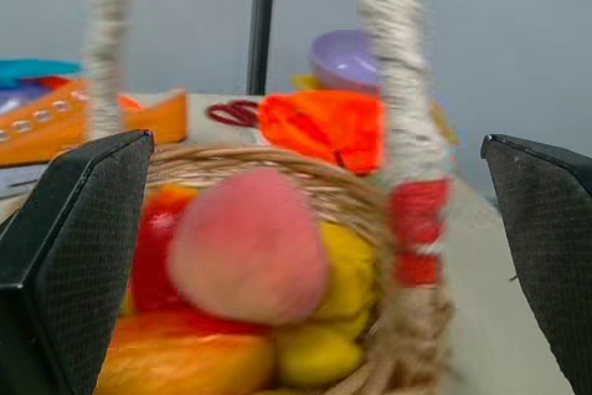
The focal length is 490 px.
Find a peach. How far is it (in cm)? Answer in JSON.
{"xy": [247, 256], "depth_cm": 19.9}
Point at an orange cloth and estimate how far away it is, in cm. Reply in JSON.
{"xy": [333, 126], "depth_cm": 49.3}
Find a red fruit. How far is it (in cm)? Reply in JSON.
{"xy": [168, 204], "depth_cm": 25.9}
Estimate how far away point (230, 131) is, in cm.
54.4
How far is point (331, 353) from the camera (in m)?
0.212
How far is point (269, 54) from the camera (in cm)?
93.5
